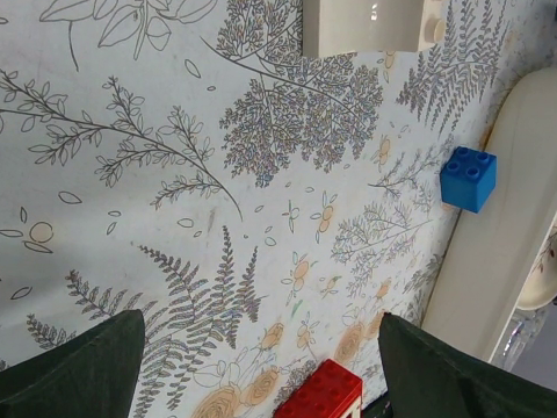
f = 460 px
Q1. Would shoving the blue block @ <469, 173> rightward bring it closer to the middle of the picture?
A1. no

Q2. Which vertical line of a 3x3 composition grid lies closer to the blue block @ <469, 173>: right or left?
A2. right

